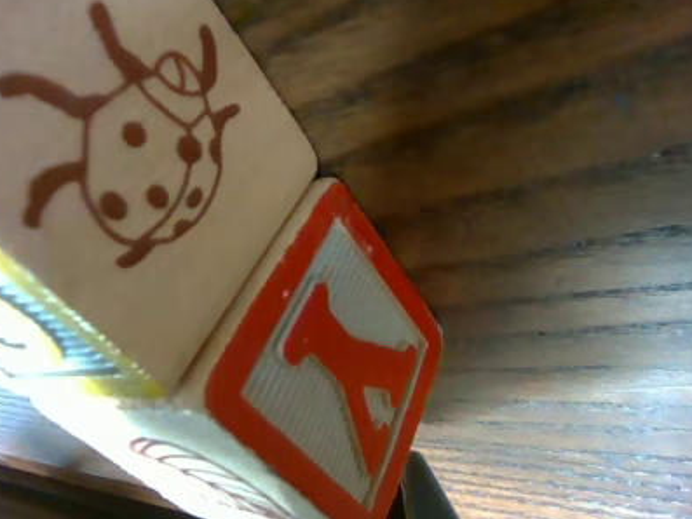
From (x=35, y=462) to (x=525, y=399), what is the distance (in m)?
0.254

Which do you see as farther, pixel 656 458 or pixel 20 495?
pixel 20 495

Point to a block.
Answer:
[166,223]

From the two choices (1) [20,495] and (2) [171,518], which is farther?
(1) [20,495]

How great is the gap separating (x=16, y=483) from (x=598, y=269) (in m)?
0.311

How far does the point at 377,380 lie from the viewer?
66 mm

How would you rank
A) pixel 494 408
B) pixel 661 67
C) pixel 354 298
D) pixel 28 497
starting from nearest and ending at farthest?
1. pixel 661 67
2. pixel 354 298
3. pixel 494 408
4. pixel 28 497

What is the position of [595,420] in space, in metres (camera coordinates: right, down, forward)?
(0.037, 0.024, 0.080)

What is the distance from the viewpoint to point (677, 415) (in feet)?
0.235

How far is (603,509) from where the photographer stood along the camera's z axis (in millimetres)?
97

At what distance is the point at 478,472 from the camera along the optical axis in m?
0.106

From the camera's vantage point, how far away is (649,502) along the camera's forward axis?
9.0 centimetres

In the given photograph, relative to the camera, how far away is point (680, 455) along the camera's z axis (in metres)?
0.078

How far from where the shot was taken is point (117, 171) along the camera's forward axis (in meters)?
0.047

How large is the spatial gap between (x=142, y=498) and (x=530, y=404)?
0.659ft

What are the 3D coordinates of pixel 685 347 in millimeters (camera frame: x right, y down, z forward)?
(40, 10, 63)

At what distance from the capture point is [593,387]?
0.244ft

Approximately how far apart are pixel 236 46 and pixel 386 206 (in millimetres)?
23
